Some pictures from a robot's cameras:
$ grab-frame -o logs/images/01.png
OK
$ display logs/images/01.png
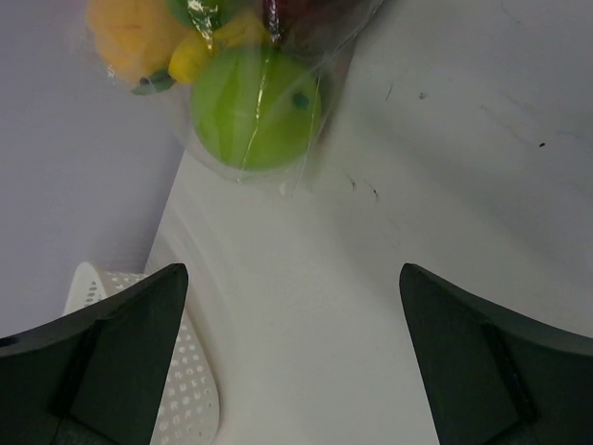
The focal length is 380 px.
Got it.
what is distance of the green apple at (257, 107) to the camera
214 mm or so.

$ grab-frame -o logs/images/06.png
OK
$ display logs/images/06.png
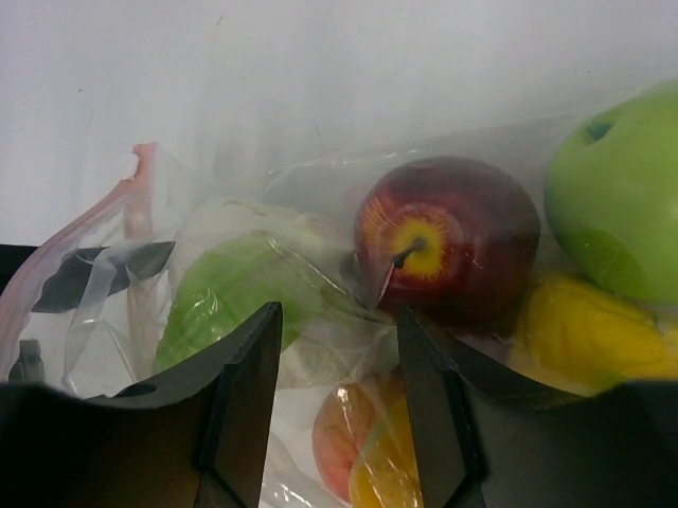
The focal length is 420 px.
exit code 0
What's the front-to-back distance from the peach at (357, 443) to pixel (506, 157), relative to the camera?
Roughly 52 mm.

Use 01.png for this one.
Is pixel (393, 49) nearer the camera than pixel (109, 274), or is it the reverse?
That's pixel (393, 49).

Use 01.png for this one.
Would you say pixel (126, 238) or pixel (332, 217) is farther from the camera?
Pixel (126, 238) is the more distant one.

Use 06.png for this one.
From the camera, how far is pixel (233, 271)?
The camera is 163 mm from pixel (233, 271).

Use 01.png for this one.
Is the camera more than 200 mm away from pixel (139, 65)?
yes

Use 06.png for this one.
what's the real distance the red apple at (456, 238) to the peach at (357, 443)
90 mm or so.

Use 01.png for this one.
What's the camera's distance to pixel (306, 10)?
Looks like 197 mm.

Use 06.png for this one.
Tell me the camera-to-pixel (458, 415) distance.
It's 74 mm away.

